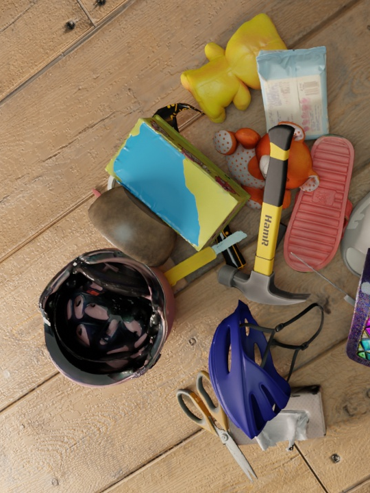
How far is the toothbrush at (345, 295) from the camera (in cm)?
110.7
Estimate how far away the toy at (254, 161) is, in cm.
107.1
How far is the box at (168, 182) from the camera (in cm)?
107.5
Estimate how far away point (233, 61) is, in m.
1.049
